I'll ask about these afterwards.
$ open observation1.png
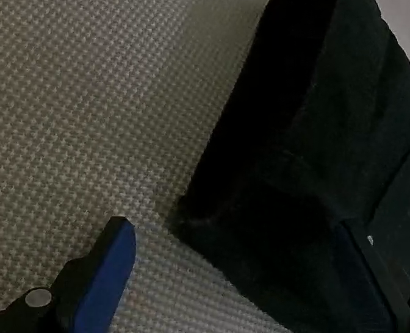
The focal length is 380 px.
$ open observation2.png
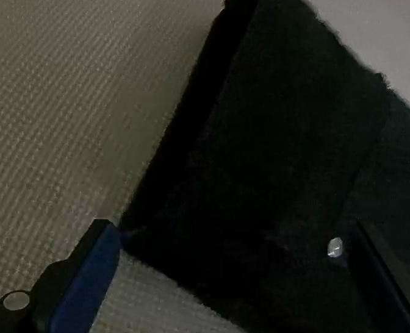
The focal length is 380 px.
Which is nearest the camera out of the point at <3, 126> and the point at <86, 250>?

That's the point at <86, 250>.

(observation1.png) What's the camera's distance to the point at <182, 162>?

It's about 0.155 m away.

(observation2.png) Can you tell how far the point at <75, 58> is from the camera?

That's 0.171 m.

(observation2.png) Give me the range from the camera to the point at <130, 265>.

It's roughly 0.157 m from the lens.

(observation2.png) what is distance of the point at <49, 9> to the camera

Roughly 0.170 m.

